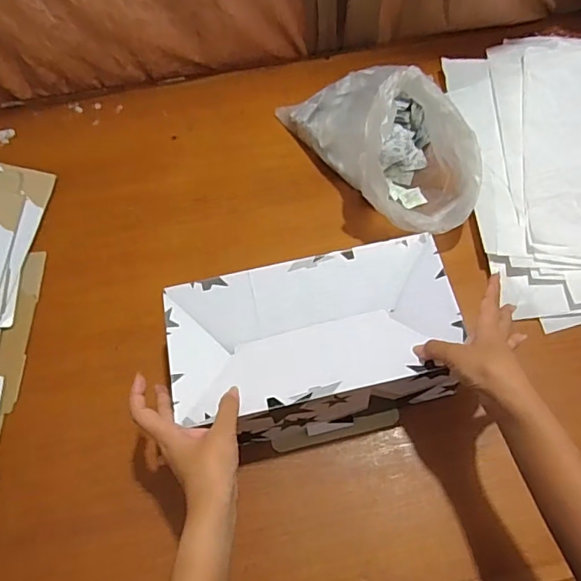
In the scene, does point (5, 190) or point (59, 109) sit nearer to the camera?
point (5, 190)

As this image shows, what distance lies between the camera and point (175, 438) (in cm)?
41.4

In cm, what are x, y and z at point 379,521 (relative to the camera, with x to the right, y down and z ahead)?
(8.9, 22.9, 48.8)

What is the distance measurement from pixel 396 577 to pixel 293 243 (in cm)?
40.2

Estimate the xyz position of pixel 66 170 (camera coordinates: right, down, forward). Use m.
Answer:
(-0.304, -0.160, 0.716)

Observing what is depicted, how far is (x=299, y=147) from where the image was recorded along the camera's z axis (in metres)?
0.707

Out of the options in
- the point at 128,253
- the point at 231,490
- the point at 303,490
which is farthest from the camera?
the point at 128,253

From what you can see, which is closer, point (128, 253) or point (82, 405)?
point (82, 405)

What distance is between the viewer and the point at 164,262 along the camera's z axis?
0.661m

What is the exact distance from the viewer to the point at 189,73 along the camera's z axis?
0.803 metres

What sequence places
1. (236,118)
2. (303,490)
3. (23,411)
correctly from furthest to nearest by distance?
(236,118)
(23,411)
(303,490)

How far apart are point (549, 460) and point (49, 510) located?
18.62 inches

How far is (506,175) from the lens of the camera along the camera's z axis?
651 millimetres

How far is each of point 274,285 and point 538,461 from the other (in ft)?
0.930

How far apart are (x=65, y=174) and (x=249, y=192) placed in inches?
9.90

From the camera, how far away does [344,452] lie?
0.523m

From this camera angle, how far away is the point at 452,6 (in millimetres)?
751

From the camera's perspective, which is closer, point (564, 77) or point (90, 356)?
point (90, 356)

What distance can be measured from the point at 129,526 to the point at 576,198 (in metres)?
0.630

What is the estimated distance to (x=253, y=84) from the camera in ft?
2.590

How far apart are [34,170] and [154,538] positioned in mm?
497

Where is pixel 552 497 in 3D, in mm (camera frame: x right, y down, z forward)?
(186, 147, 346)

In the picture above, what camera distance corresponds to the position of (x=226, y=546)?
0.369 metres
